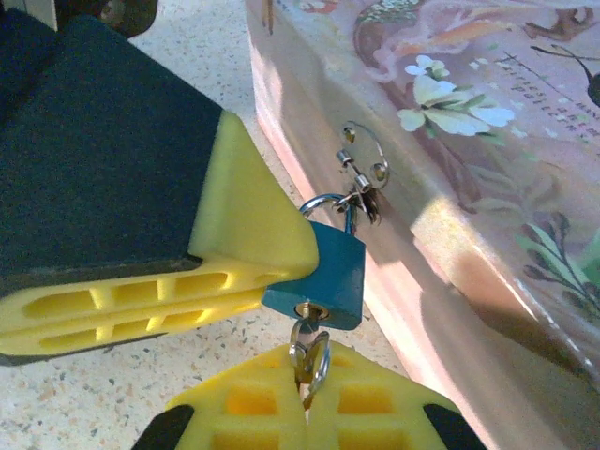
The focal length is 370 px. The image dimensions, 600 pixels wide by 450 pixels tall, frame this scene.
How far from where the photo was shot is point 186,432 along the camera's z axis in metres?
0.056

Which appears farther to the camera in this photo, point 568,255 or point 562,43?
point 562,43

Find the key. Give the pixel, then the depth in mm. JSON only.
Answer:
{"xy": [309, 352], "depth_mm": 84}

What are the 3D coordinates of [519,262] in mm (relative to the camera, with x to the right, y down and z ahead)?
(44, 7, 74)

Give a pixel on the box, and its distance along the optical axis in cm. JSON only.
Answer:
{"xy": [469, 141], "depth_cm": 9.2}

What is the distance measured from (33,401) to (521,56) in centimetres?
20.7

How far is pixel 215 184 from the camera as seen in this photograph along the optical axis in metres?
0.067

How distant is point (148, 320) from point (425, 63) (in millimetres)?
105

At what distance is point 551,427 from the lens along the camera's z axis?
77mm

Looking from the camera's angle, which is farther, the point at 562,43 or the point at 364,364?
the point at 562,43

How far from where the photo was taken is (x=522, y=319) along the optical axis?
7.2 centimetres

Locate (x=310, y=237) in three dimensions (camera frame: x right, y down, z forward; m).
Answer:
(0.002, 0.002, 0.089)

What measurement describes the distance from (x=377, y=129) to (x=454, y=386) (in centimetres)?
8.1

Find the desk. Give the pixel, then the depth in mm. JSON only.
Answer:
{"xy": [113, 384], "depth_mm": 138}

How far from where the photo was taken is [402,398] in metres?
0.065

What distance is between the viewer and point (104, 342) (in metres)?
0.083

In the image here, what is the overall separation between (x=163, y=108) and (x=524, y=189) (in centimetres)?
8.0

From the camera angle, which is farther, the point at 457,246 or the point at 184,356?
the point at 184,356

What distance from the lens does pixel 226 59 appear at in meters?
0.256

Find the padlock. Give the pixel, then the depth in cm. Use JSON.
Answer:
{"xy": [323, 272], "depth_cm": 9.0}

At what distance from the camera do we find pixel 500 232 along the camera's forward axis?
0.078 meters

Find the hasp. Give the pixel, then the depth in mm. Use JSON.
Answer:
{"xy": [361, 172], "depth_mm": 106}
